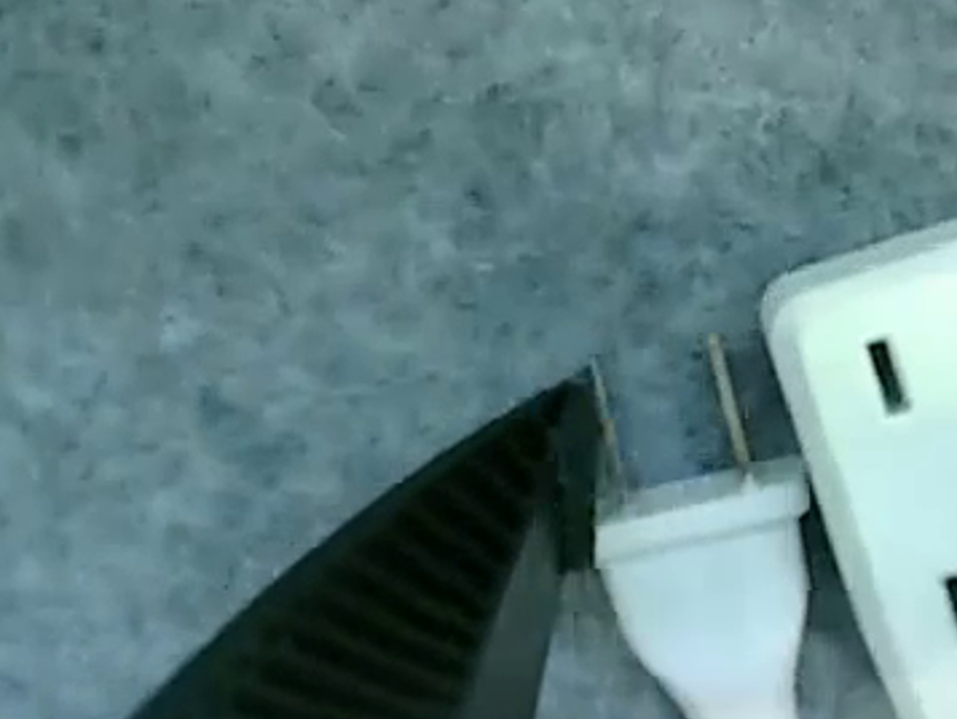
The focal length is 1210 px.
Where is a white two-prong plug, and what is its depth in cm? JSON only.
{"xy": [698, 556], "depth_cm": 11.5}
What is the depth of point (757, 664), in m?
0.116
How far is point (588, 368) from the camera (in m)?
0.127
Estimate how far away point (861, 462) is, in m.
0.106
